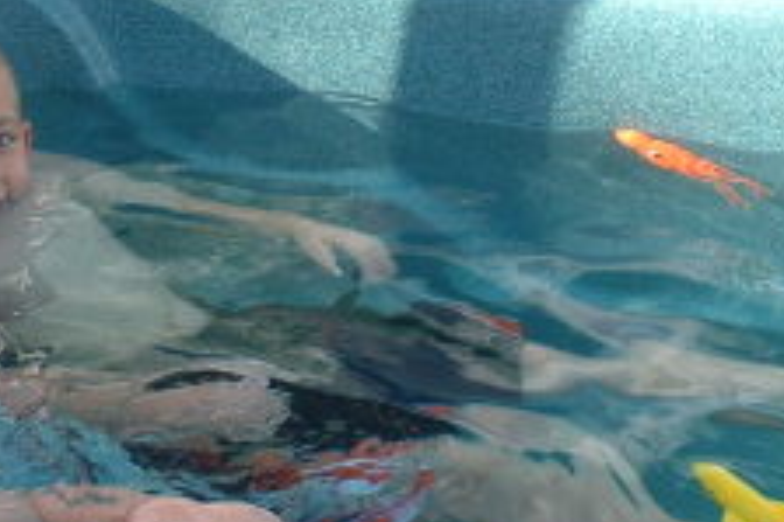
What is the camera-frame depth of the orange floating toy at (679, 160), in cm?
323.6
